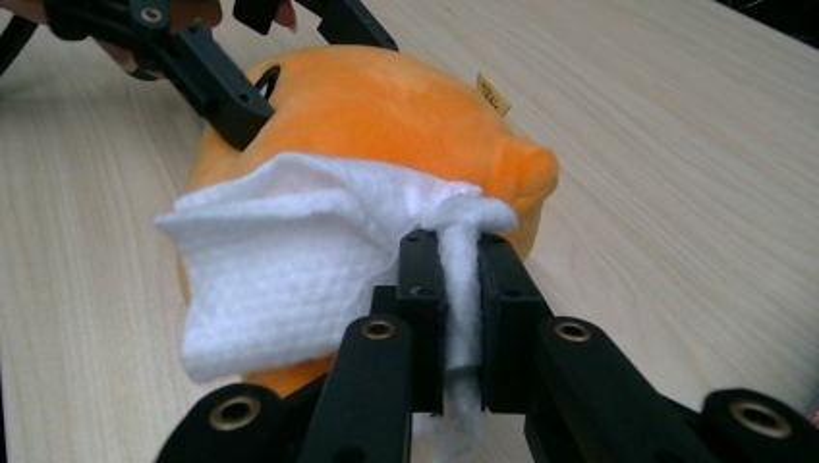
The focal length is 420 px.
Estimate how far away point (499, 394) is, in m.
0.075
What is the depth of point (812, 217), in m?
0.244
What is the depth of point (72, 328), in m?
0.181
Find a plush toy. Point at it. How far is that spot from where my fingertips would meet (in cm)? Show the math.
Where the fingertips would meet: at (441, 263), depth ≈ 11.2 cm
Plush toy: at (366, 105), depth ≈ 13.0 cm
Ahead = object depth − fingertip depth = 13.0 − 11.2 = 1.8 cm
Right of the fingertips ≈ -2.2 cm
Down from the fingertips ≈ -4.8 cm
Distance = √(ahead² + right² + down²) = √(1.8² + (-2.2)² + (-4.8)²) = 5.6 cm
